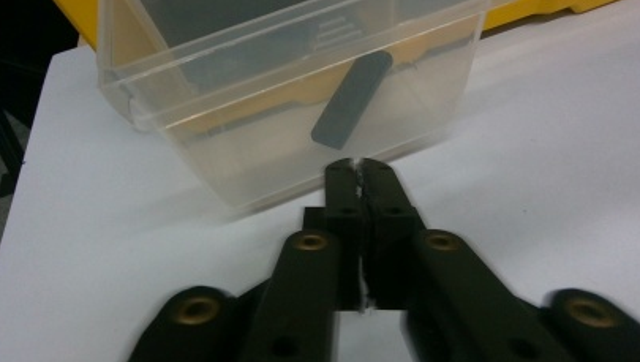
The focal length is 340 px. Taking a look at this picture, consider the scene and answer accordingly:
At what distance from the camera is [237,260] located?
0.162m

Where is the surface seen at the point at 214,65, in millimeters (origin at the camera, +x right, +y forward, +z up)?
(-30, 96, 32)

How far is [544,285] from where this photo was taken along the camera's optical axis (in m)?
0.137

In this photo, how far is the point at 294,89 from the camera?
0.120 metres

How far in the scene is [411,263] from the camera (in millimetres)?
73

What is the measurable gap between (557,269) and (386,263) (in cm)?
10.5

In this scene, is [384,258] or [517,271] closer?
[384,258]

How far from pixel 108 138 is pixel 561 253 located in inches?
10.15

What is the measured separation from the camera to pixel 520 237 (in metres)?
0.149

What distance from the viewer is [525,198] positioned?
0.158 metres

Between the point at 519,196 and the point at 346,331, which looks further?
the point at 519,196

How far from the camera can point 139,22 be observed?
0.492 feet

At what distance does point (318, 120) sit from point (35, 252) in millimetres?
167

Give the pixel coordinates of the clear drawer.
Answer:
(250, 136)

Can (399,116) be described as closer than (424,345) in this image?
No

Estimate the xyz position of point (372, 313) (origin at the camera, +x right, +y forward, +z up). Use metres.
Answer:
(0.021, 0.141, -0.055)

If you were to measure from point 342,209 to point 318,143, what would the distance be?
72 millimetres

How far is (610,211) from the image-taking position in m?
0.149
